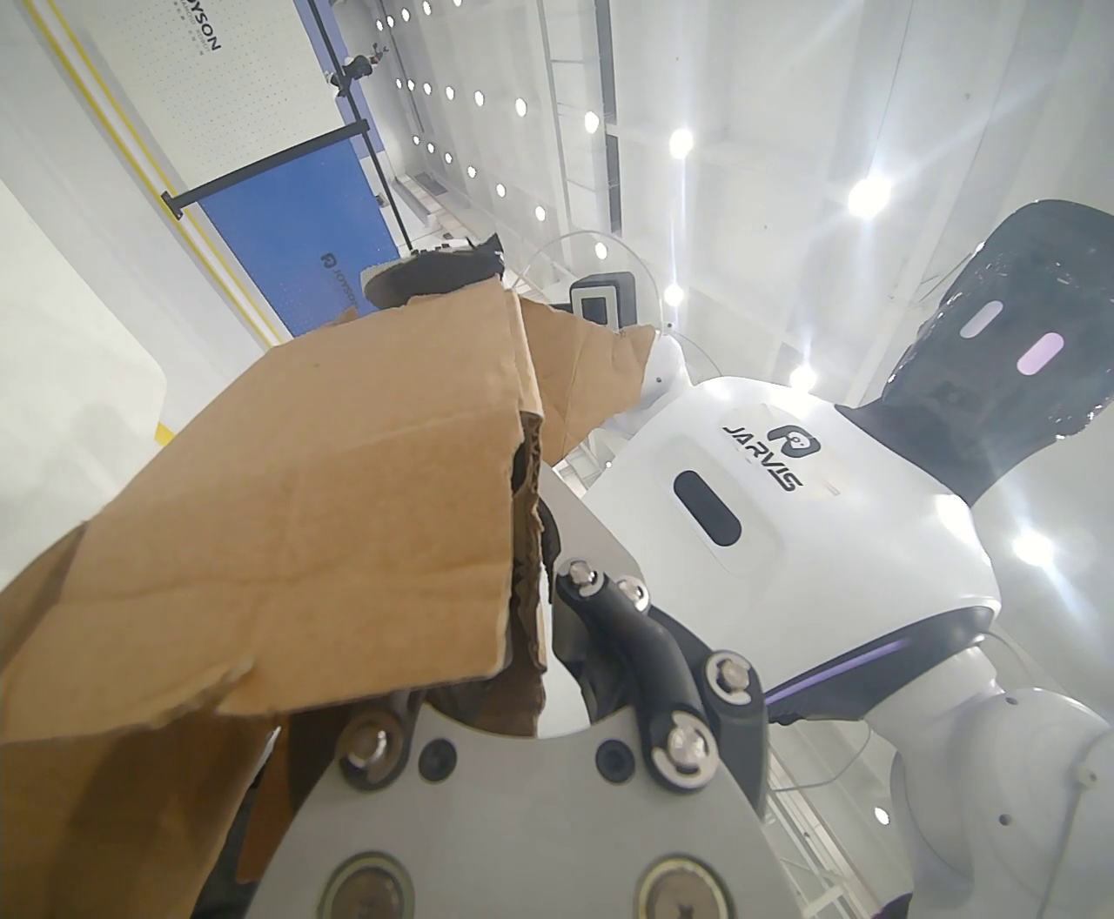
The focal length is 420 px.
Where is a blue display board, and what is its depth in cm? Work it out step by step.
Position in the image: (303, 228)
Opposite edges: (247, 272), (381, 213)
Span in the image = √((381 − 247)² + (272 − 213)²) = 146 px
Real span ≈ 87.8 cm
Depth = focal length × real span ÷ span in the image = 420 × 87.8 ÷ 146 = 252.6 cm
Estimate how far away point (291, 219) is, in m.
2.307
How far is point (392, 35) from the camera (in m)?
5.472
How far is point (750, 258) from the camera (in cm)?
418.0
